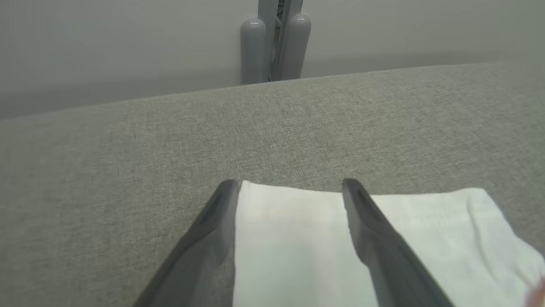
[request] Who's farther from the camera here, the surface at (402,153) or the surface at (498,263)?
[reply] The surface at (402,153)
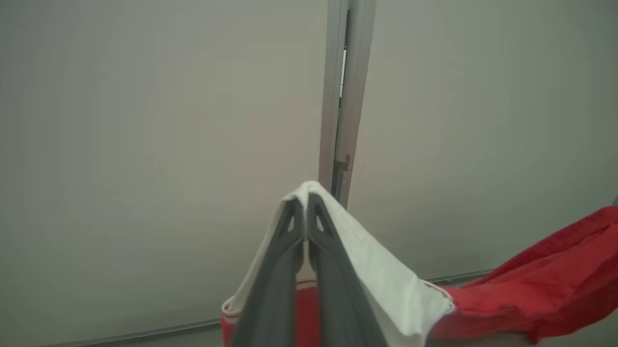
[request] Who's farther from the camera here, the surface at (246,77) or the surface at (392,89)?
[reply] The surface at (392,89)
